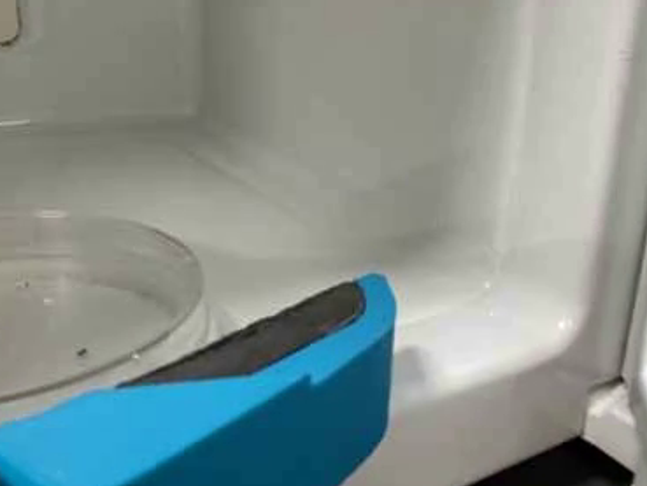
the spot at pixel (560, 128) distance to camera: 20 centimetres
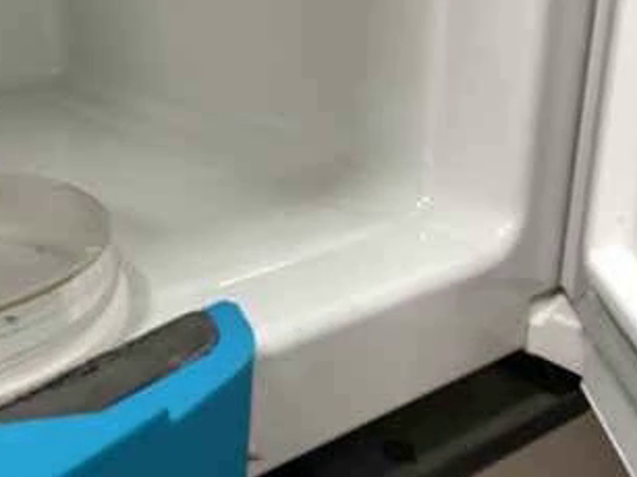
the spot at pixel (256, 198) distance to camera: 29 centimetres
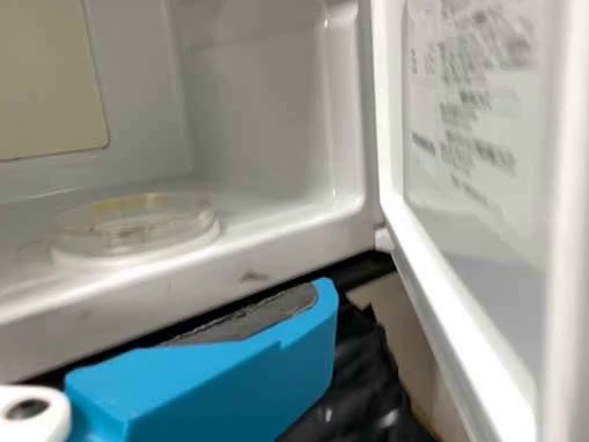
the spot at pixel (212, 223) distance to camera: 32 centimetres
